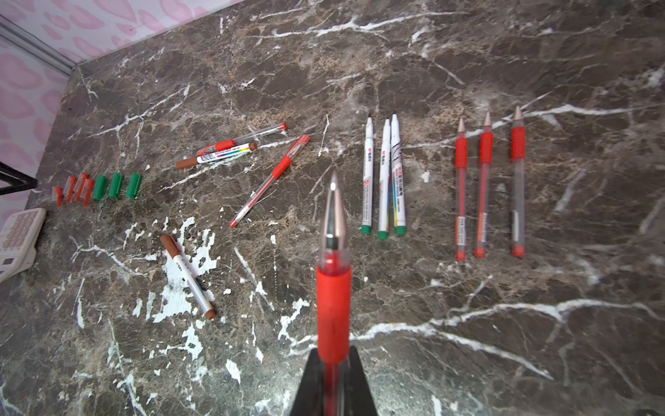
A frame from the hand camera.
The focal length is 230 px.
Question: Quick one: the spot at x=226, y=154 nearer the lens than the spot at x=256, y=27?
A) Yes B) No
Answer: A)

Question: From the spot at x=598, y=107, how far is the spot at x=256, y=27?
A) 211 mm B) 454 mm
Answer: B)

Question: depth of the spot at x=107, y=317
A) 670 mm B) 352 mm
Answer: B)

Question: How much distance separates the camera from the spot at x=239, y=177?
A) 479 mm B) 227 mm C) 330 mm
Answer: C)

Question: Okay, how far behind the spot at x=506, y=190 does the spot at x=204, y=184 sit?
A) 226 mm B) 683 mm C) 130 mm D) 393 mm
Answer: C)

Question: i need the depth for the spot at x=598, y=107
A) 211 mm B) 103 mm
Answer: A)

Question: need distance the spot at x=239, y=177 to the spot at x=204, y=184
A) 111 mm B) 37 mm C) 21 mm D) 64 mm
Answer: D)

